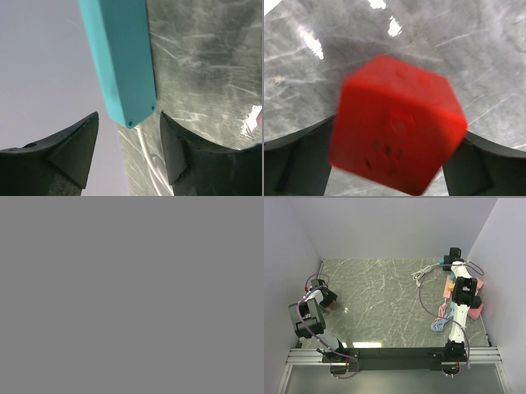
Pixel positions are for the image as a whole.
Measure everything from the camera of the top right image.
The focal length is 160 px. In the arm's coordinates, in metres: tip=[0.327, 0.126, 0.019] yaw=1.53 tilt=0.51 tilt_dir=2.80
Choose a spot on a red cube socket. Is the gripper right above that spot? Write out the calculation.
Red cube socket: pixel (397, 125)
Going straight down, the gripper lands at: (388, 117)
Error right in the picture ~ -0.001 m
Error up in the picture ~ 0.029 m (as if seen from straight overhead; perspective puts the point's pixel below the landing spot)
Picture right, in the arm's axes = (cos(yaw), sin(yaw)) = (cos(1.53), sin(1.53)) = (0.041, 0.999)
Picture up, in the arm's axes = (-sin(yaw), cos(yaw)) = (-0.999, 0.041)
Move = error right * picture right + error up * picture up = -0.001 * (0.041, 0.999) + 0.029 * (-0.999, 0.041) = (-0.029, 0.000) m
New position = tip + move = (0.327, 0.126) + (-0.029, 0.000) = (0.298, 0.126) m
Distance to move = sqrt((-0.029)**2 + 0.000**2) = 0.029 m
Lined up (within 0.02 m)? 0.029 >= 0.02, so no
